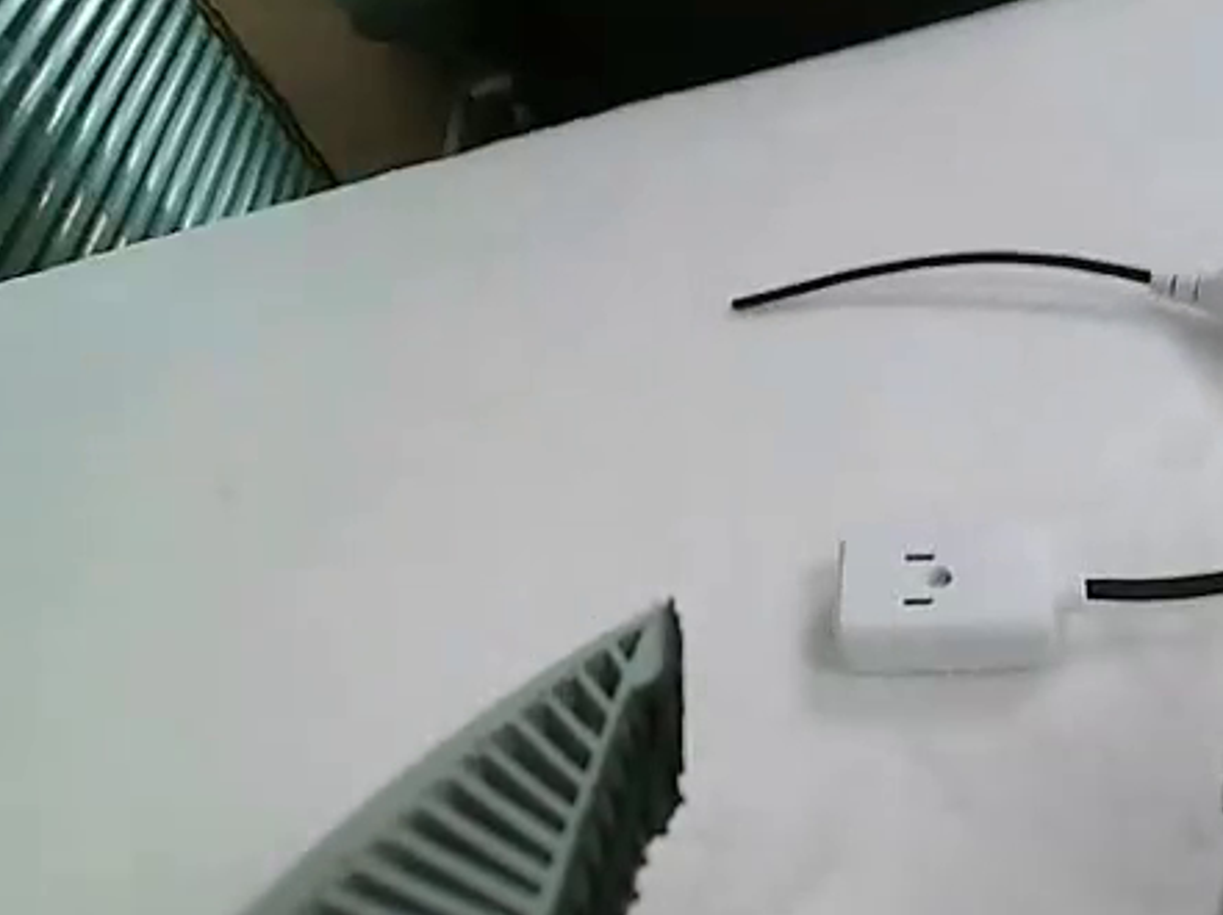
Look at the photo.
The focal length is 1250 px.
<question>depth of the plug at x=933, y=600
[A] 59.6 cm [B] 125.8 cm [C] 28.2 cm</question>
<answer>C</answer>
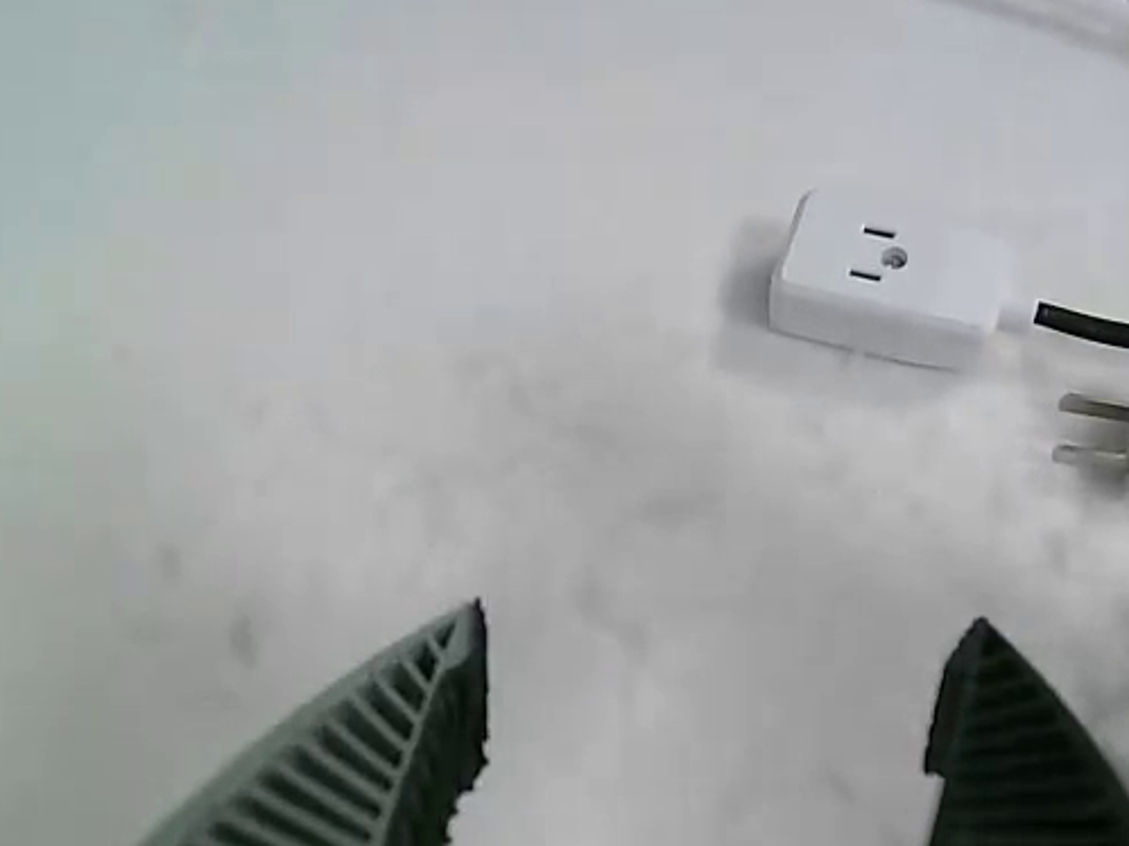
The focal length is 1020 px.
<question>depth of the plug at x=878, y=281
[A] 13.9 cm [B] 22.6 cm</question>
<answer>B</answer>
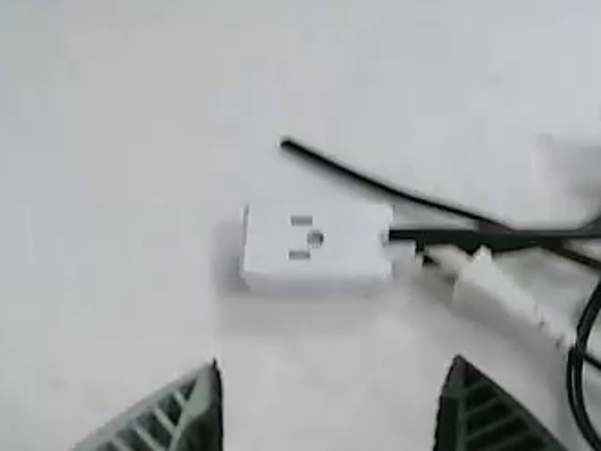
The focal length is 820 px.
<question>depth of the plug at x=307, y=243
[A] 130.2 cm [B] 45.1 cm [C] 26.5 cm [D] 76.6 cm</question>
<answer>C</answer>
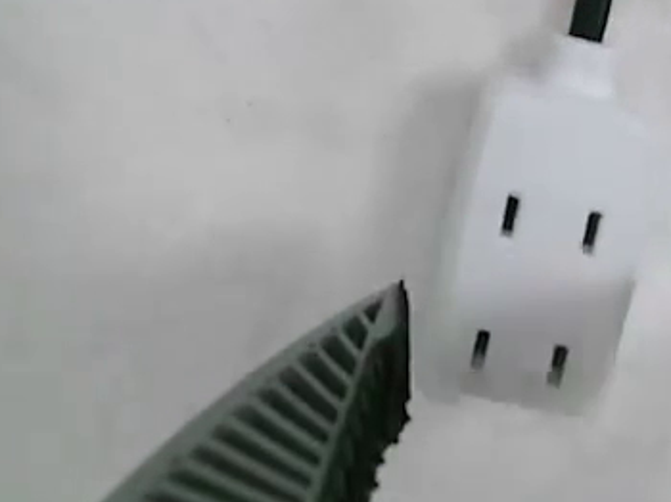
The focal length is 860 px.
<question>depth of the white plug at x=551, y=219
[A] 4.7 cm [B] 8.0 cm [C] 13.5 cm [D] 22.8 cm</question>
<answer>C</answer>
